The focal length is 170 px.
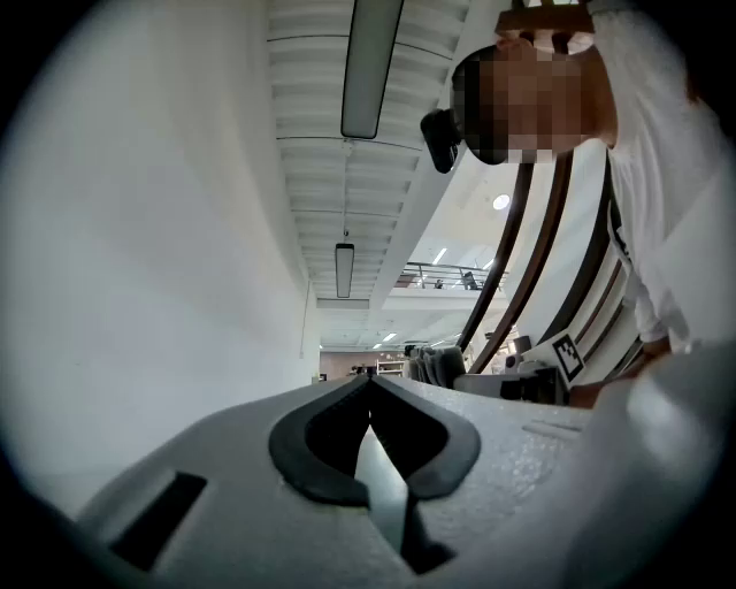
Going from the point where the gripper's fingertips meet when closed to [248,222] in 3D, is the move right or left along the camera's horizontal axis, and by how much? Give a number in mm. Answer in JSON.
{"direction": "left", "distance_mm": 692}

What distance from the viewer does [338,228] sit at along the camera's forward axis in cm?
194.1

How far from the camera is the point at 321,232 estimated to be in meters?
1.99

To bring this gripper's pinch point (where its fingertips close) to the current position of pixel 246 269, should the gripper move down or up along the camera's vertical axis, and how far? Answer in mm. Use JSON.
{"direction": "up", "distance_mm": 178}

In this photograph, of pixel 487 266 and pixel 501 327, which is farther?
pixel 487 266

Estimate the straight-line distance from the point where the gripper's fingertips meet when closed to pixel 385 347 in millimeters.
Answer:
6968

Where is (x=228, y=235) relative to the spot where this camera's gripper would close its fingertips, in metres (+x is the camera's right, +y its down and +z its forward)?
(-0.669, -0.317, 0.553)

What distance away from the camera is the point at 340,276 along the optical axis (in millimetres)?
2194

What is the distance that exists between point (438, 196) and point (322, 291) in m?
2.75

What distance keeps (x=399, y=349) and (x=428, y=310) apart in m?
3.35

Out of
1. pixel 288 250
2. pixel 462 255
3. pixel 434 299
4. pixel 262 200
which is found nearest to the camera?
pixel 262 200

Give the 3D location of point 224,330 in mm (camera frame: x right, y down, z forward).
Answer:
(-688, 189, 678)

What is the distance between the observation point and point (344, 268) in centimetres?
201.0

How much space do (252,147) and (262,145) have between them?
149 mm

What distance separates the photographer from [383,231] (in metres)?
2.03

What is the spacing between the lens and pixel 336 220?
182.1 centimetres

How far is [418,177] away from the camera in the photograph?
4.312ft

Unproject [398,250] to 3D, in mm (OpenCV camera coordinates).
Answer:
(365, -507, 2089)

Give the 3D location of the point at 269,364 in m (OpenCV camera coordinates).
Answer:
(-0.792, 0.584, 1.214)

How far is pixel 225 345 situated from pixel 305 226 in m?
1.56

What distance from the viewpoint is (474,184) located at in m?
2.66

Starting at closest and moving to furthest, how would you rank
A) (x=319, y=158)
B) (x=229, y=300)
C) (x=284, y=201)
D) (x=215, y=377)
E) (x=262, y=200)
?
1. (x=215, y=377)
2. (x=229, y=300)
3. (x=262, y=200)
4. (x=319, y=158)
5. (x=284, y=201)

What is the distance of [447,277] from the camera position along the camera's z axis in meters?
5.11

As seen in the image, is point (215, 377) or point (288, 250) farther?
point (288, 250)

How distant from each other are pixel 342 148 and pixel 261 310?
53.58 inches

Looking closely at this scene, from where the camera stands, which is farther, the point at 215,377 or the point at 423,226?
the point at 423,226

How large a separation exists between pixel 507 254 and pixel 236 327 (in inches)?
55.10
